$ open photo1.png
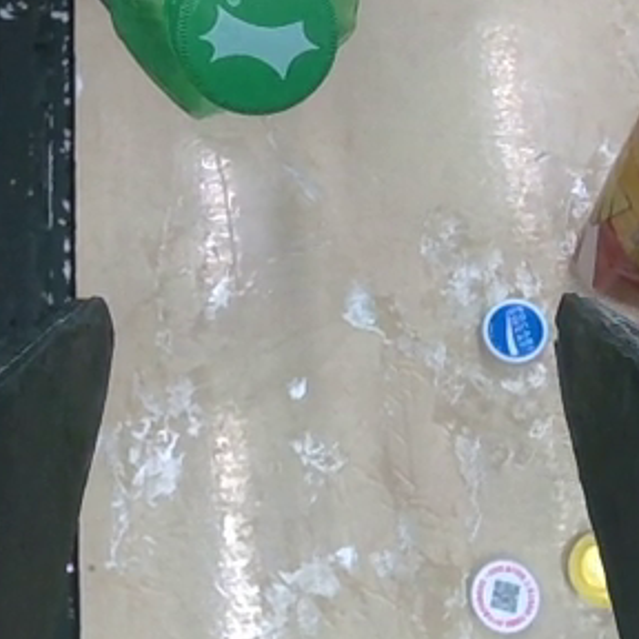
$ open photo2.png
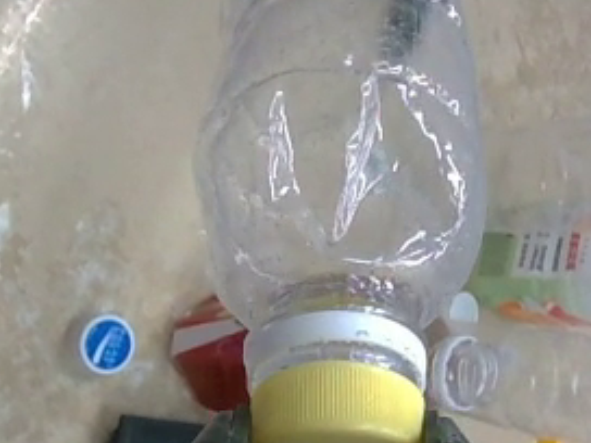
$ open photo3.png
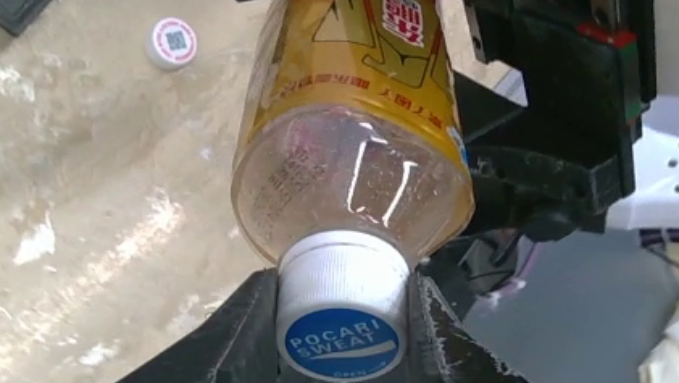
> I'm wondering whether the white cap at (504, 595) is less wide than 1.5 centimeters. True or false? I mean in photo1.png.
False
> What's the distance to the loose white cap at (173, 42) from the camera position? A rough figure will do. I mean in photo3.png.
Around 38 centimeters.
